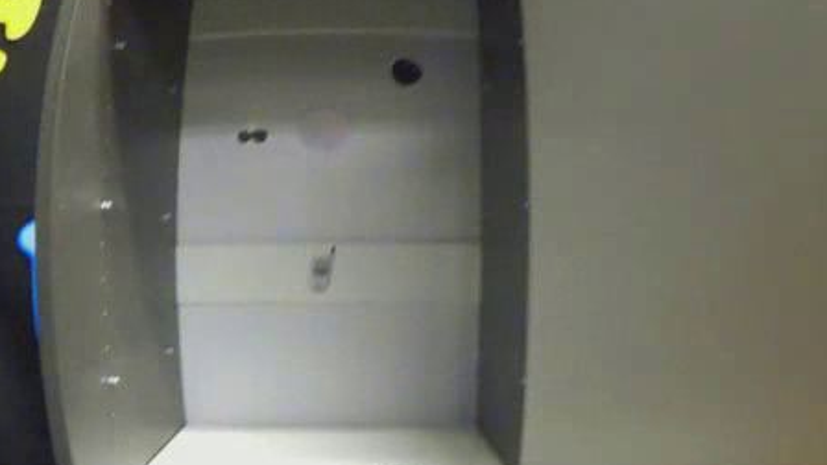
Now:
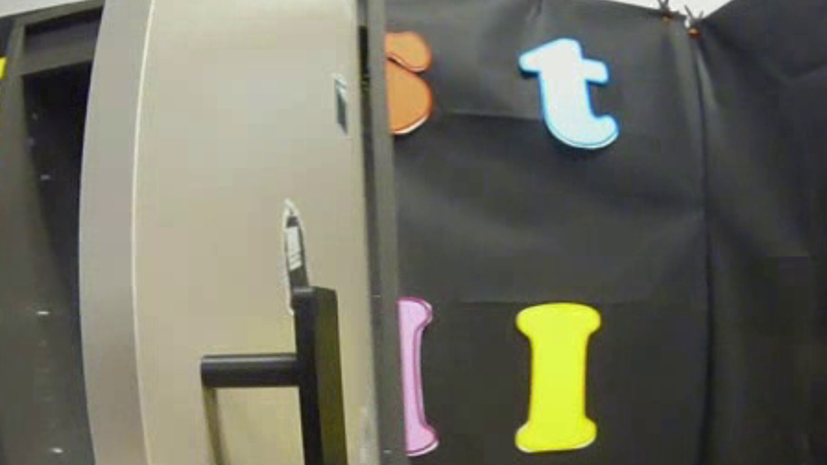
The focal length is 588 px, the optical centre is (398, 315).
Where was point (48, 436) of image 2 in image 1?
[103, 362]
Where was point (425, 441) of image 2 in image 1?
hidden
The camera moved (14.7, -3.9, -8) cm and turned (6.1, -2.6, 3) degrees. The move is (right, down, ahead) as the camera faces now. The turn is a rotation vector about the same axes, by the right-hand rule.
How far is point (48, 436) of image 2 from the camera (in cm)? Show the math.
Same point in image 1: (103, 362)
Lens distortion: too large to triangulate
Estimated depth: about 52.8 cm
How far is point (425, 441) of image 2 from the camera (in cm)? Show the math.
Same point in image 1: hidden, so can't triangulate
Estimated depth: about 108.5 cm
